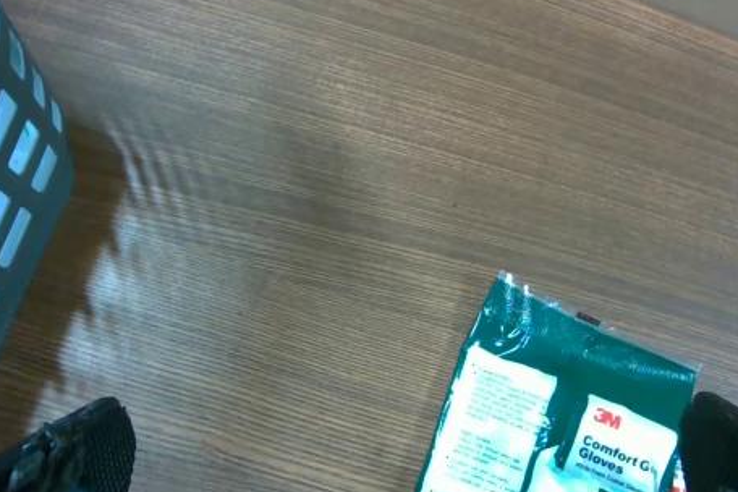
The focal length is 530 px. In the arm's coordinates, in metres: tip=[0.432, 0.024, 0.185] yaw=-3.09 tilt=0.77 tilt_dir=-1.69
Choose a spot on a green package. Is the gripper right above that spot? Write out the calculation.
Green package: at (552, 455)
Going straight down, the gripper lands at: (344, 410)
Offset right in the picture ≈ 0.111 m
Offset up in the picture ≈ -0.023 m
Picture right, in the arm's axes = (cos(yaw), sin(yaw)) = (cos(-3.09), sin(-3.09)) = (-0.999, -0.052)
Picture up, in the arm's axes = (-sin(yaw), cos(yaw)) = (0.052, -0.999)
Move = offset right × picture right + offset up × picture up = 0.111 × (-0.999, -0.052) + (-0.023) × (0.052, -0.999) = (-0.112, 0.017) m
New position = tip + move = (0.432, 0.024) + (-0.112, 0.017) = (0.320, 0.041) m
Distance to move = √((-0.112)² + 0.017²) = 0.113 m
Lined up (within 0.02 m)? 0.113 ≥ 0.02, so no
